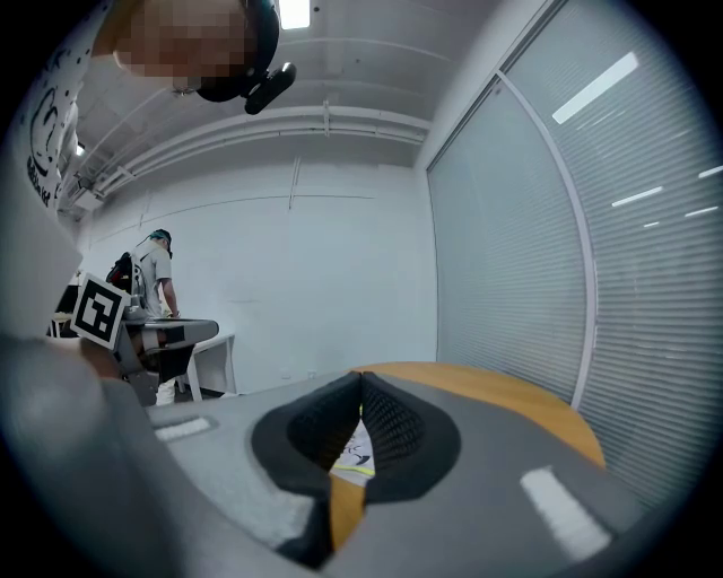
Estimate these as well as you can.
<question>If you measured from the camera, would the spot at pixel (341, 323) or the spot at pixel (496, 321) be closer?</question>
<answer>the spot at pixel (496, 321)</answer>
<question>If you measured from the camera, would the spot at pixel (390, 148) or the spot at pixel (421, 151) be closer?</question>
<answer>the spot at pixel (421, 151)</answer>
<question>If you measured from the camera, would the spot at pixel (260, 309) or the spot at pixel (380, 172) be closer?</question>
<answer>the spot at pixel (260, 309)</answer>
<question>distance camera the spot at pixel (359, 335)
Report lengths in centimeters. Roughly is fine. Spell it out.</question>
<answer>one hundred fifty-nine centimetres</answer>
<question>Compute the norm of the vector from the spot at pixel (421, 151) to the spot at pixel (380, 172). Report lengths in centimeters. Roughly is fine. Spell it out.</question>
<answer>fifty-three centimetres</answer>
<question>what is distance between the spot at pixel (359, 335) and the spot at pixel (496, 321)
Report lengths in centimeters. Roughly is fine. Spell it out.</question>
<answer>one hundred thirteen centimetres</answer>
